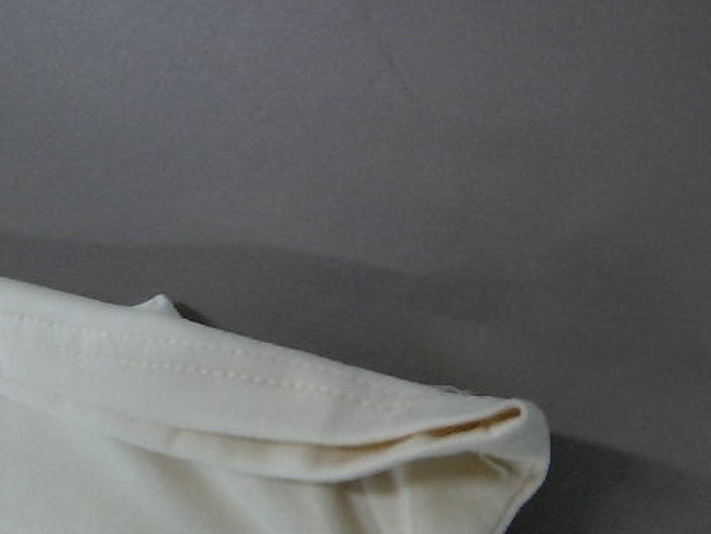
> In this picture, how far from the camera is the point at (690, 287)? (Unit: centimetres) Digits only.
16.8
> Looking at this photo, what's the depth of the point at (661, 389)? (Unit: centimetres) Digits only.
17.1
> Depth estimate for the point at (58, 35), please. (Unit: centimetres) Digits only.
20.9
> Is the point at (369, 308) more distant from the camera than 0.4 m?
No.
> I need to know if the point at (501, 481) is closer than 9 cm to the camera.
No.
